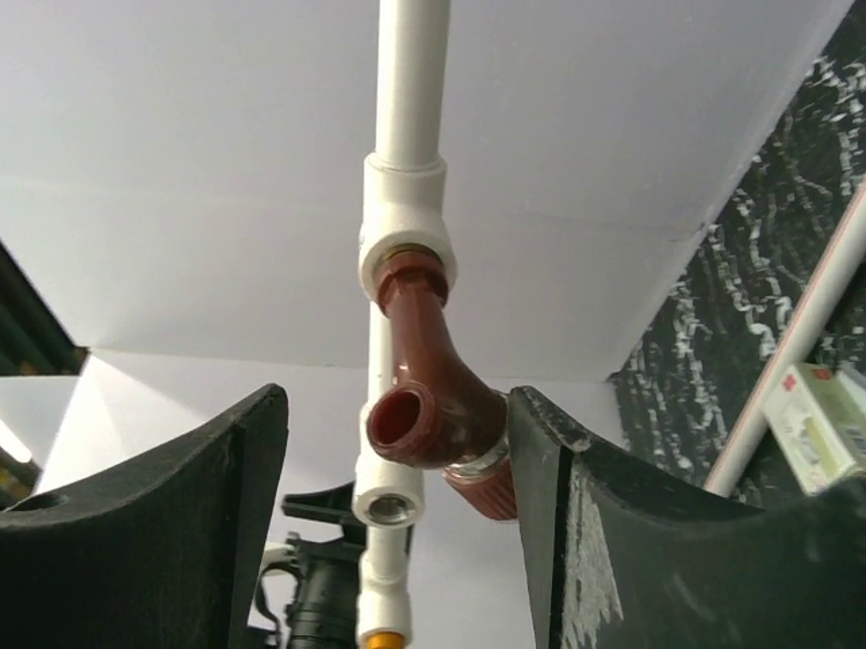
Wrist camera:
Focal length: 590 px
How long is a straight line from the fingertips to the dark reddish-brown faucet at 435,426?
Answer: 1.7 centimetres.
